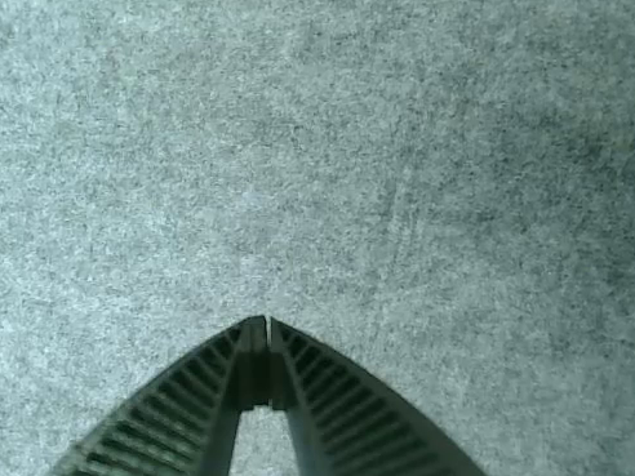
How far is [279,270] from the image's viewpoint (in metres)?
0.277

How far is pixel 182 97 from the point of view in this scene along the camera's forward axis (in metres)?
0.282

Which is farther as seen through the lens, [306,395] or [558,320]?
[558,320]

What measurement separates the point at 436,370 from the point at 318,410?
17.7cm

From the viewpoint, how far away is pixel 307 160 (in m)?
0.274

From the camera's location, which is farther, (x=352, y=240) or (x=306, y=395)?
(x=352, y=240)

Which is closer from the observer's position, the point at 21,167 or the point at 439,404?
the point at 439,404

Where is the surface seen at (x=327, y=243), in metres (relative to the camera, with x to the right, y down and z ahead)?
(0.005, 0.002, 0.274)

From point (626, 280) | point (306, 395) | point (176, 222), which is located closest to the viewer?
point (306, 395)

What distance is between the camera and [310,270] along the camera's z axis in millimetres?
275

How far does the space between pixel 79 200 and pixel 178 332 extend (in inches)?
3.29

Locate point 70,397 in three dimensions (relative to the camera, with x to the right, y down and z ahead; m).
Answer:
(-0.125, 0.081, 0.293)

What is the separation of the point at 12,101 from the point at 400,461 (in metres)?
0.285

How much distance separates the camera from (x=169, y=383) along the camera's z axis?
4.34 inches

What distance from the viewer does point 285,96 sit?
0.901ft

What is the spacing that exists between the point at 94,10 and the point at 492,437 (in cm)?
27.8

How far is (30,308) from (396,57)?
220 mm

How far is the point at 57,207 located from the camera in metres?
0.293

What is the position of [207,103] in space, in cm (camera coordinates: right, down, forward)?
(-5.3, -6.5, 28.0)

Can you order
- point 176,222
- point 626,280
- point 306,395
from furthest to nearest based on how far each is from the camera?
point 176,222 → point 626,280 → point 306,395

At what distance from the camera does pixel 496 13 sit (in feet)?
0.859

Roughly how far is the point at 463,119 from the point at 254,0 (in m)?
0.113

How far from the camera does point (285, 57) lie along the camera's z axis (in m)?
0.274
